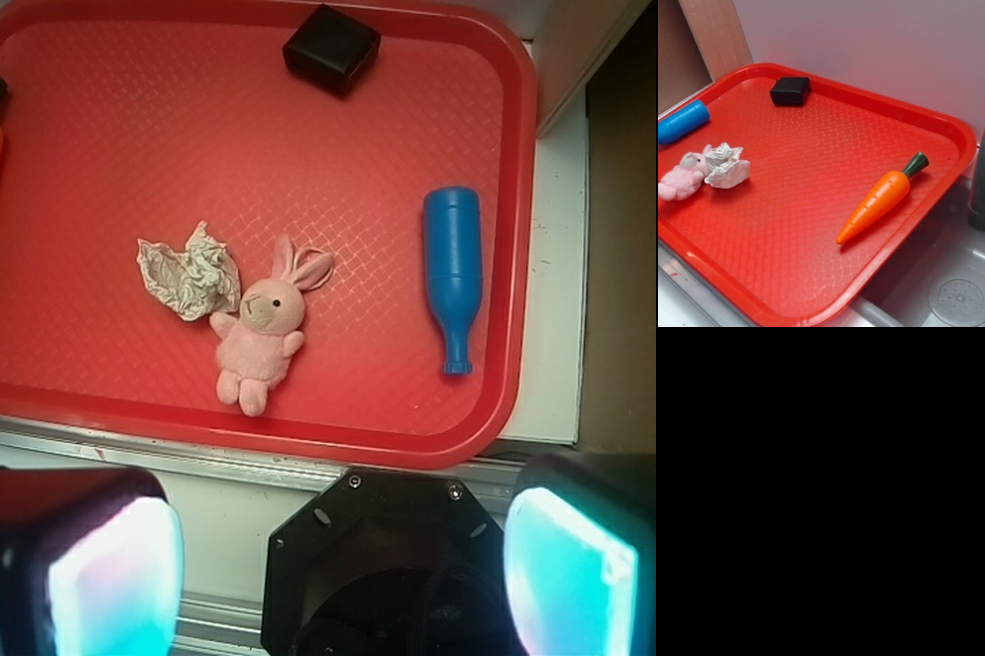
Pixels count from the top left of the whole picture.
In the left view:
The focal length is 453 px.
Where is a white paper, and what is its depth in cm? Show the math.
Pixel: (190, 271)
Edges: (144, 288), (234, 262)
Size in the image = √((234 - 144)² + (288 - 262)²) = 94 px
Real size ≈ 5.2 cm
Depth = focal length × real size / size in the image = 453 × 5.2 / 94 = 25.1 cm
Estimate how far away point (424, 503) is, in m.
0.252
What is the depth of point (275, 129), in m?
0.296
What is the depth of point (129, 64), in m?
0.305
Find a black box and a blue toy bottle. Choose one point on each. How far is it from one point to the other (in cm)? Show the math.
Black box: at (331, 48), depth ≈ 27.9 cm
Blue toy bottle: at (452, 271), depth ≈ 25.7 cm
Offset across the image ≈ 16.1 cm
Depth offset = 27.9 - 25.7 = 2.2 cm
Straight-line distance = √(offset across the image² + depth offset²) = √(16.1² + 2.2²) = 16.2 cm
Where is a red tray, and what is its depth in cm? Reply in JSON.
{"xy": [116, 81], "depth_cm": 30.4}
